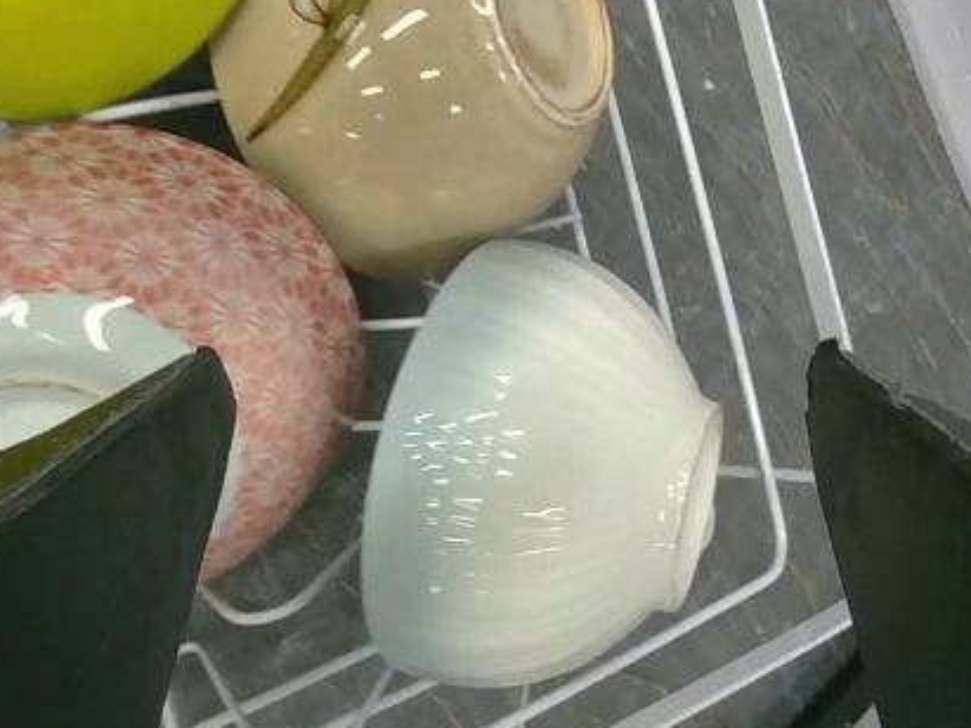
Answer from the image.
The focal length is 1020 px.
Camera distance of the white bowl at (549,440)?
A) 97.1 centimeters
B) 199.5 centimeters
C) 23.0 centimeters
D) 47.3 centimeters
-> C) 23.0 centimeters
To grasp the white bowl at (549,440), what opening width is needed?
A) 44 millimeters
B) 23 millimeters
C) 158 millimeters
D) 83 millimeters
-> D) 83 millimeters
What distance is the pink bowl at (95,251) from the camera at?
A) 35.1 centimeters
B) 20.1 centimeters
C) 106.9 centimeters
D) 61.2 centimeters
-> B) 20.1 centimeters
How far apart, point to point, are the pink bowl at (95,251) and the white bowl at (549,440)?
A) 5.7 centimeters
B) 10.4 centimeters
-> B) 10.4 centimeters
